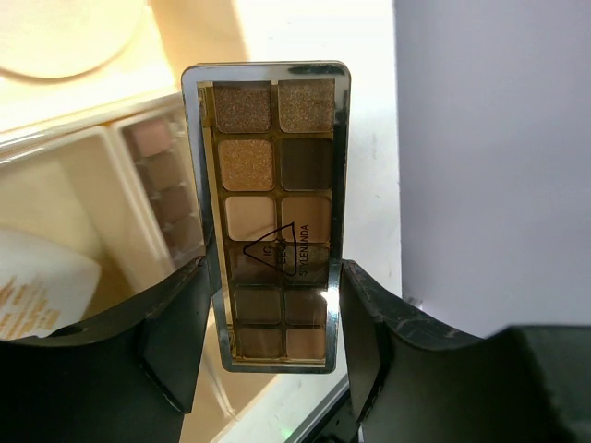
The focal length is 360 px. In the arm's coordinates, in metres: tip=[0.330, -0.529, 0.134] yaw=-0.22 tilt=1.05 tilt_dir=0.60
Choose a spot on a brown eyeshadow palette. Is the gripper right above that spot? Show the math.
Brown eyeshadow palette: at (268, 175)
Spot straight below the gripper: (275, 265)
Gap right in the image ≈ -0.014 m
Gap up in the image ≈ 0.038 m
Image right, in the arm's axes = (cos(yaw), sin(yaw)) = (cos(-0.22), sin(-0.22)) = (0.976, -0.218)
Image up, in the arm's axes = (-sin(yaw), cos(yaw)) = (0.218, 0.976)
Move = gap right · image right + gap up · image up = -0.014 · (0.976, -0.218) + 0.038 · (0.218, 0.976) = (-0.005, 0.040) m
Target = tip + move = (0.330, -0.529) + (-0.005, 0.040) = (0.325, -0.489) m
Length of the move = √((-0.005)² + 0.040²) = 0.040 m
Lined up (within 0.02 m)? 0.040 ≥ 0.02, so no
